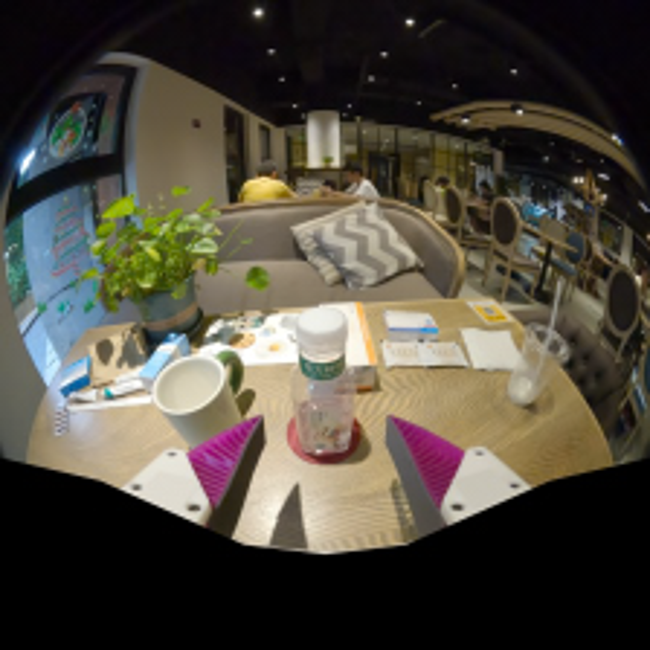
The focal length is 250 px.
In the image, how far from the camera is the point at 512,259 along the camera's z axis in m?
1.77

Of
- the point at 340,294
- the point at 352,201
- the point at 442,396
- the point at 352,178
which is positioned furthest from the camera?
the point at 352,178

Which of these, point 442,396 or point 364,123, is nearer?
point 442,396

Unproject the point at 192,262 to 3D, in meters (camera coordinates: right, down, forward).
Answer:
(-0.243, -0.113, 0.412)

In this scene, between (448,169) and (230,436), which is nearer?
(230,436)

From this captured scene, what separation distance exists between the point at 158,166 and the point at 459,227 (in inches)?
116.32

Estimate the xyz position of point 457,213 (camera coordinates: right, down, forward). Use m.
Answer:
(1.441, -1.214, 2.315)

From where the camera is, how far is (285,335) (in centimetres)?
45.2

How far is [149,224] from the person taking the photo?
0.35 m

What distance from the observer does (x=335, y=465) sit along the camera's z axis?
249mm

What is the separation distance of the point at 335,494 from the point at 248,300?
2.851ft

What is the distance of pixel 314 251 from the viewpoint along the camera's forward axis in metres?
1.22

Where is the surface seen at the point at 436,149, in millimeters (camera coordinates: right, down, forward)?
(2787, -4376, 4740)

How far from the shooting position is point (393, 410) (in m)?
0.31

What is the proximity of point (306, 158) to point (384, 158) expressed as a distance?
73.52 inches

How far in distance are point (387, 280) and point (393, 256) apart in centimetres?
11.5

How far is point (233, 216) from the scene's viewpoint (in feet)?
4.16

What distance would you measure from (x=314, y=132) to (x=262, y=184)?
3.30m

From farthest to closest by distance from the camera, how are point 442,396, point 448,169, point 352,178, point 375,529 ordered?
1. point 448,169
2. point 352,178
3. point 442,396
4. point 375,529

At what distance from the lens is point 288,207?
1.29m

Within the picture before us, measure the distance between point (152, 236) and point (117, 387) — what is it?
27.1cm

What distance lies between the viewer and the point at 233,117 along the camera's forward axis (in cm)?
271.6
